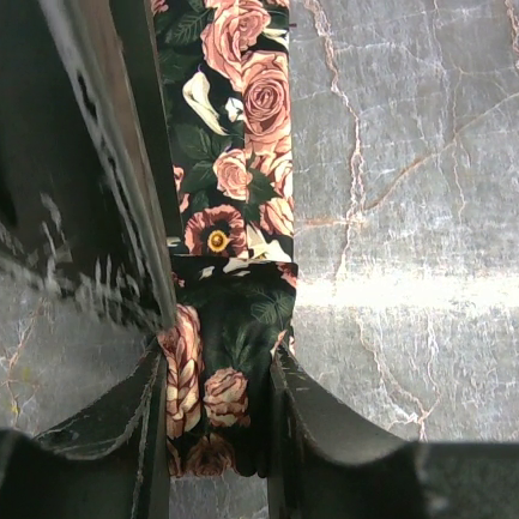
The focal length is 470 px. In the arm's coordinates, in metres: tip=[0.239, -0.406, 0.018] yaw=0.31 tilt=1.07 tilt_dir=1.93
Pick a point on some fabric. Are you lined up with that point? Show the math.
Fabric: at (223, 48)
Where the gripper would land if it went straight down: (223, 348)
Gap right in the picture ≈ 0.003 m
Gap up in the picture ≈ 0.095 m
Picture right, in the arm's axes = (cos(yaw), sin(yaw)) = (cos(0.31), sin(0.31)) = (0.952, 0.305)
Picture up, in the arm's axes = (-sin(yaw), cos(yaw)) = (-0.305, 0.952)
Move = gap right · picture right + gap up · picture up = 0.003 · (0.952, 0.305) + 0.095 · (-0.305, 0.952) = (-0.026, 0.091) m
Goal = tip + move = (0.239, -0.406) + (-0.026, 0.091) = (0.213, -0.315) m
Distance to move = √((-0.026)² + 0.091²) = 0.095 m
Lined up (within 0.02 m)? 0.095 ≥ 0.02, so no
